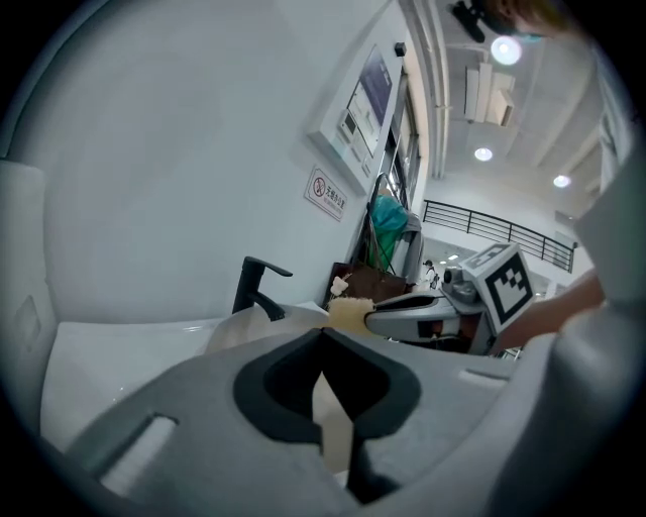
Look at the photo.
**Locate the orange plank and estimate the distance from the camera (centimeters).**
I'd need a view that shows the orange plank, and this one doesn't.

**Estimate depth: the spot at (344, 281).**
Approximately 66.9 cm.

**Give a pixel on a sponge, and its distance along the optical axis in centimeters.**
(349, 316), 18.6 cm

